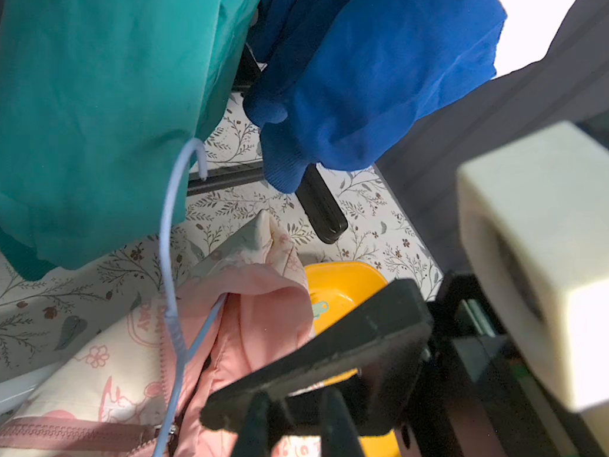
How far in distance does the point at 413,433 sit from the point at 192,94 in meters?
0.154

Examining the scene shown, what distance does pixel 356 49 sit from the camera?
0.750ft

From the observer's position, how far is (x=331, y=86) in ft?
0.787

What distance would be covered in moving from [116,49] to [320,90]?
0.429 feet

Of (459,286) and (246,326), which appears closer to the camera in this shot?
(459,286)

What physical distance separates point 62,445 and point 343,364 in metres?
0.212

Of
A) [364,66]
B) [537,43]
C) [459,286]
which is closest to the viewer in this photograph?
[459,286]

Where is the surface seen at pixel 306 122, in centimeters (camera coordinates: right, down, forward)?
(0.1, -6.4, 24.9)

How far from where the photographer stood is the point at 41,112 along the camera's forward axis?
16.4 cm

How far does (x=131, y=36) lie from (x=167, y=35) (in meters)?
0.013

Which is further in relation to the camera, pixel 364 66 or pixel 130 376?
pixel 130 376

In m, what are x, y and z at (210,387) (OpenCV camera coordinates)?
(-0.064, 0.100, 0.280)

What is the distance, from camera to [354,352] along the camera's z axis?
0.130m

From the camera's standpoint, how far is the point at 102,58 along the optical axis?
0.144 metres

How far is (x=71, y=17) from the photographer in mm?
136

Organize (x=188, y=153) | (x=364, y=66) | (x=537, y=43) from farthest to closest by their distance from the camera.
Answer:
1. (x=537, y=43)
2. (x=364, y=66)
3. (x=188, y=153)

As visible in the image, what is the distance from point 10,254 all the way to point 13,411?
9.2 centimetres

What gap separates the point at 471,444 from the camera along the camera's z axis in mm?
120

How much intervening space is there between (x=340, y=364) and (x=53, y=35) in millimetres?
153

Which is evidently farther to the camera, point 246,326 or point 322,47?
point 246,326

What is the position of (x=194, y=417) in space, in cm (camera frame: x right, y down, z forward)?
(-7.2, 11.3, 26.8)

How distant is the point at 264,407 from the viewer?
0.091m

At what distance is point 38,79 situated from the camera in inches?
6.08
